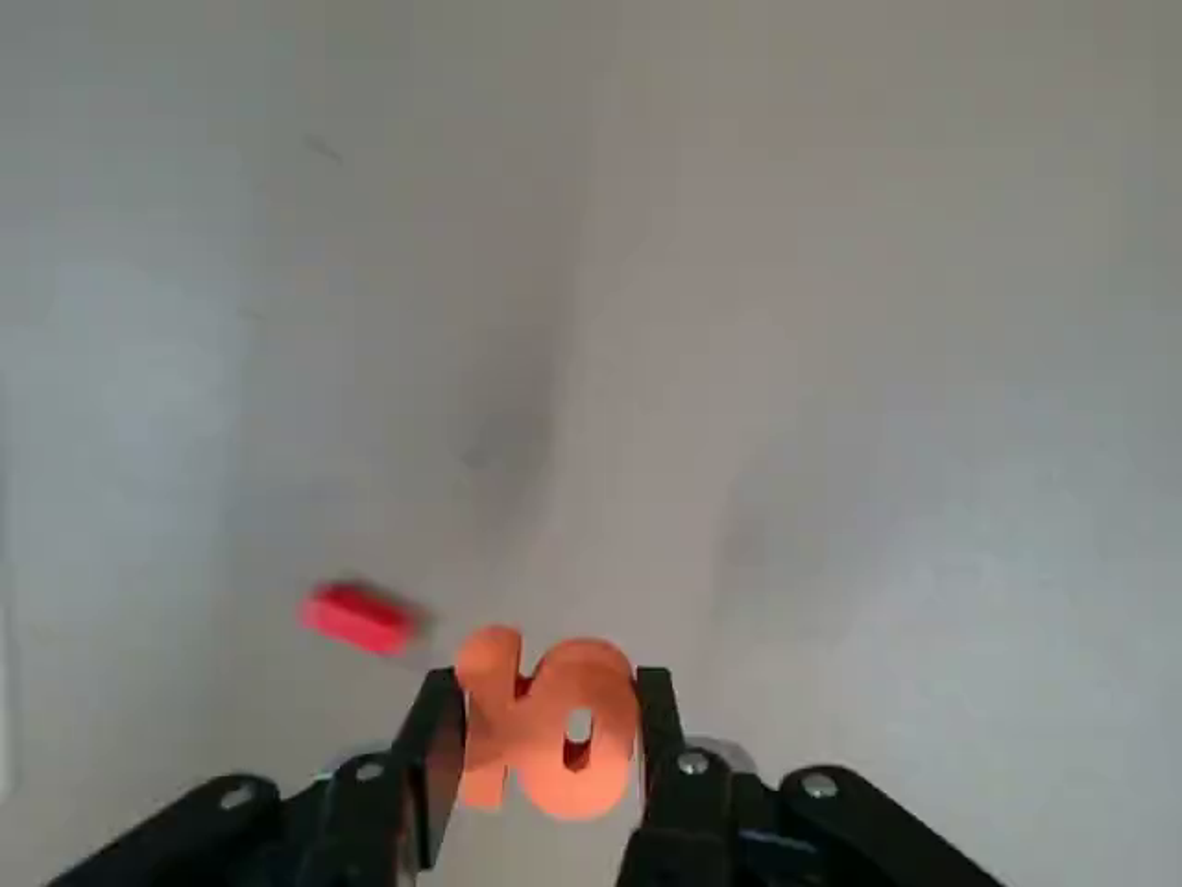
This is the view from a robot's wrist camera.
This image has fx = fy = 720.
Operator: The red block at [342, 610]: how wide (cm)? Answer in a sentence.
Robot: The true width of the red block at [342, 610] is 1.8 cm.
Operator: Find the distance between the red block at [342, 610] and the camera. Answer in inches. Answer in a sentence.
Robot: Along the camera's viewing axis, the red block at [342, 610] is 9.2 in out.
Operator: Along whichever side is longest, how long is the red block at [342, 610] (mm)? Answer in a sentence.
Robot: The estimate for the length of the red block at [342, 610] is 36 mm.
